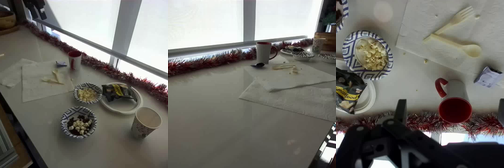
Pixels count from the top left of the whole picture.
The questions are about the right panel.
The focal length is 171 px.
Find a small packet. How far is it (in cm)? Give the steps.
Position in the image: (487, 78)
Opposite edges: (479, 73), (498, 82)
Apparent size = sqrt((498 - 479)^2 + (82 - 73)^2) = 21 px
Physical size: about 6.1 cm
Depth = focal length * physical size / apparent size = 171 * 6.1 / 21 = 49.7 cm
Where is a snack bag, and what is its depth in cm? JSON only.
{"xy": [344, 91], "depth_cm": 55.7}
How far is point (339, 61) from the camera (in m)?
0.550
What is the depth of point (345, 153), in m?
0.088
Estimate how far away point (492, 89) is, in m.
0.530
